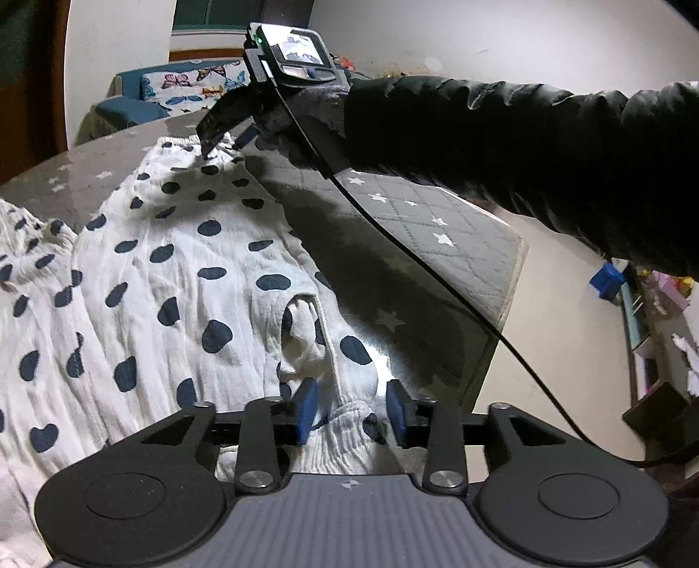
From where this photo was taken, how far away is the surface at (247, 276)? Roughly 20.1 cm.
From where this photo was taken, how far away is the surface at (144, 454)? Roughly 6.0 cm.
From where this photo was taken, how far away is the surface at (561, 375)? Roughly 113.6 cm.
From where this photo was taken, how far away is the surface at (385, 72)? Roughly 262.1 cm.
